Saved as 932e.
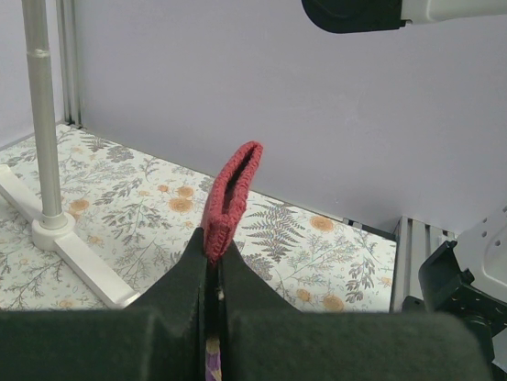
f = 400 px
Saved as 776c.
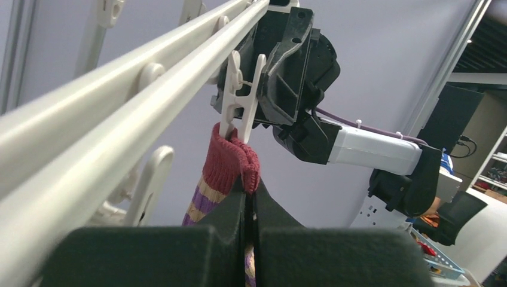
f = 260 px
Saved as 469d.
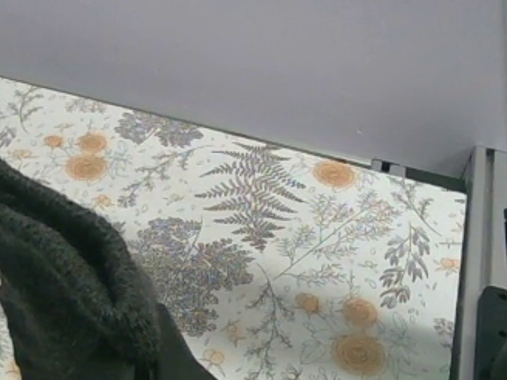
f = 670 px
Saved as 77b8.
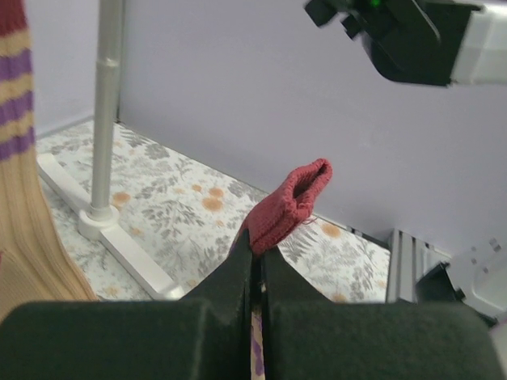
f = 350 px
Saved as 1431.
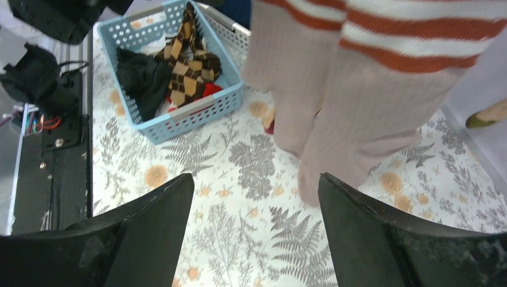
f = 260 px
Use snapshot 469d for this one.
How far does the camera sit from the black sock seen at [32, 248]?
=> ~118mm
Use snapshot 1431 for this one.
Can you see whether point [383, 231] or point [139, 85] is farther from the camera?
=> point [139, 85]
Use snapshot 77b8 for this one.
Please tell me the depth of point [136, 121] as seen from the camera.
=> ~884mm
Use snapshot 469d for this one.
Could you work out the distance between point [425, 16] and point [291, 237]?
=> ~259mm
